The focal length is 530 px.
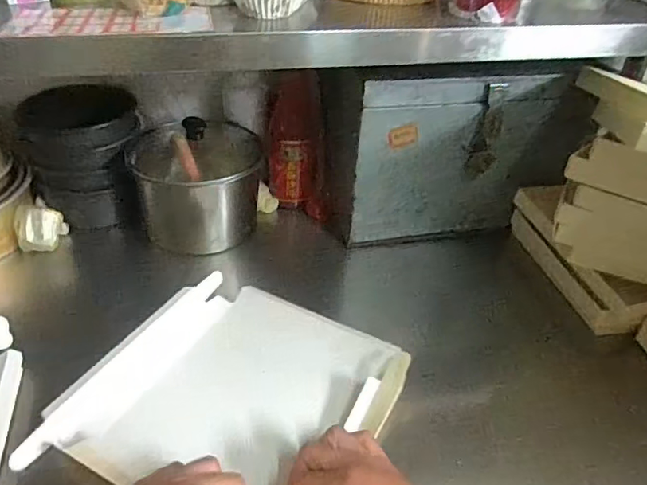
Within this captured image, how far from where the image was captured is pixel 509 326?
75.3 cm

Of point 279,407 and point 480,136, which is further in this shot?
point 480,136

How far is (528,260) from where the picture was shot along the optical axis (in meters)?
0.777

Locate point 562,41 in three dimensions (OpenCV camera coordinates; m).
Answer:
(0.336, -0.283, 0.759)

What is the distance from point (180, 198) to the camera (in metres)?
0.723

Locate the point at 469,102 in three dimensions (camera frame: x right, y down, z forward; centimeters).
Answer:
(18.4, -17.8, 67.8)

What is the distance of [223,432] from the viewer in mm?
521

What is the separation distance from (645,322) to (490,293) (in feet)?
0.648

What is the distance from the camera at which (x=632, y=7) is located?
2.324 feet

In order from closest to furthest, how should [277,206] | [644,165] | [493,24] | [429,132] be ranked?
[644,165], [493,24], [429,132], [277,206]

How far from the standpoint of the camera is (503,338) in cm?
74.9

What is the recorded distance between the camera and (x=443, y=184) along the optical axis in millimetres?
748

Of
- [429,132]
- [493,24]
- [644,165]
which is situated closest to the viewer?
[644,165]

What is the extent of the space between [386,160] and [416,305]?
23.4cm

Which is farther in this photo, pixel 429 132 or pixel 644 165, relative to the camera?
pixel 429 132

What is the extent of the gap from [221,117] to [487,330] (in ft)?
1.649

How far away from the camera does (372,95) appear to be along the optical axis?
2.112ft

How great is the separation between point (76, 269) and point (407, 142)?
20.09 inches

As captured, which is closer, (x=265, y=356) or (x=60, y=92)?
(x=265, y=356)

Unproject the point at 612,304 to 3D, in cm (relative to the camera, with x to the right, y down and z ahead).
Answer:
(32.8, 7.0, 62.2)

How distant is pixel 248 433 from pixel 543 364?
0.398 m

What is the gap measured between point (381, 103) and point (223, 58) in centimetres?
26.7

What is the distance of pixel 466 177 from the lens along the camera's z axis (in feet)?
2.445
